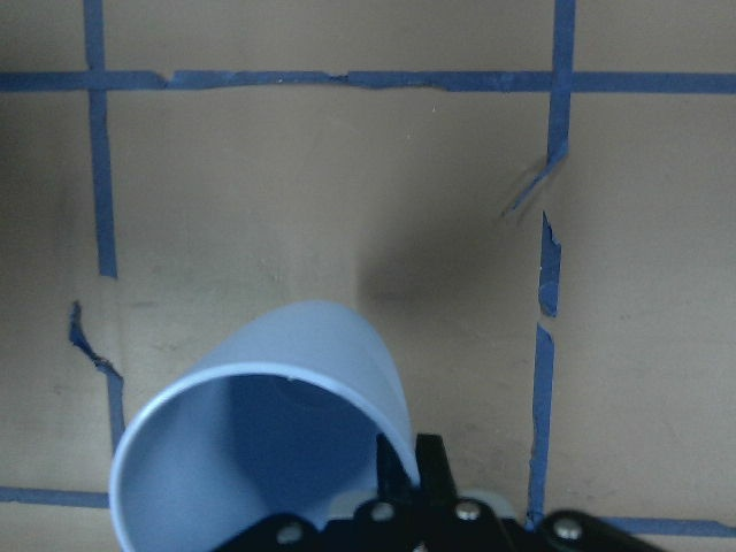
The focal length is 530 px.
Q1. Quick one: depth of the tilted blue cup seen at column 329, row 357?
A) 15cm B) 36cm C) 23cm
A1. A

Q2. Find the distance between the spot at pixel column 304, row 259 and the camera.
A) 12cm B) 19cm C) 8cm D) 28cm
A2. D

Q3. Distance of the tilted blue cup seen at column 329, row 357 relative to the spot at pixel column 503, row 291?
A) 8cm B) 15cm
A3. B

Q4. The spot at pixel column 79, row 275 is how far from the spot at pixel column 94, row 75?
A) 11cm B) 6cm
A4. A

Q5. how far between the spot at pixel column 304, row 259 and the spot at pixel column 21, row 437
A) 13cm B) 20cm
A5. B

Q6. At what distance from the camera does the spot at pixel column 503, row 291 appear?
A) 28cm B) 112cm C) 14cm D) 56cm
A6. A

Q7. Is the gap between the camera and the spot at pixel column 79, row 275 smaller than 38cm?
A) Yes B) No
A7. A

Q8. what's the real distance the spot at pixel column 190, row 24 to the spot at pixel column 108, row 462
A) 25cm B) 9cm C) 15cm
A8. A

